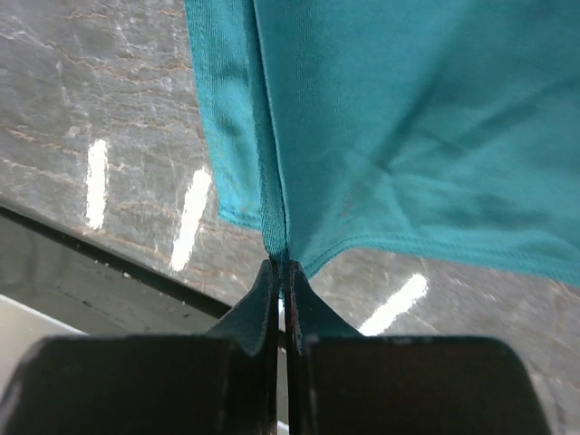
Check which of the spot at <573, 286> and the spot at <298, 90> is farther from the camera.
spot at <573, 286>
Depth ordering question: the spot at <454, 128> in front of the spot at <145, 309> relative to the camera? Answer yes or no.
Yes
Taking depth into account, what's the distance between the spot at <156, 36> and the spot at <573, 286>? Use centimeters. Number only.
23.7
